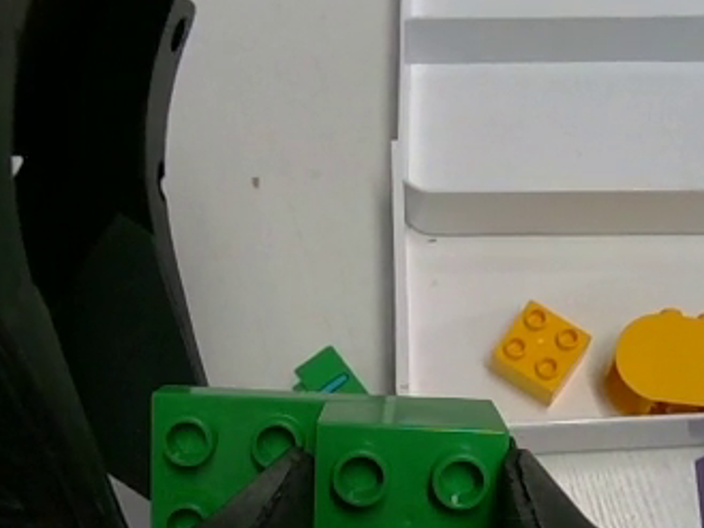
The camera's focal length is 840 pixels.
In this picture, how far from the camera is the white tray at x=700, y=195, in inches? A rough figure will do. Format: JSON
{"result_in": 14}
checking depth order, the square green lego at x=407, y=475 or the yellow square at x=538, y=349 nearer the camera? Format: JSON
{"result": "square green lego"}
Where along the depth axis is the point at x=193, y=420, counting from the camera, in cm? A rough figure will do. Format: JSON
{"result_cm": 15}
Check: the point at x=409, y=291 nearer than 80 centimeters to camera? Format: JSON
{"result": true}
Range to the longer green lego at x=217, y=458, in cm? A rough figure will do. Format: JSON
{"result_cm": 15}
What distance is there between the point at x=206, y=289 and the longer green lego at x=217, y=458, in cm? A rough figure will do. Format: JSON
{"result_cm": 26}
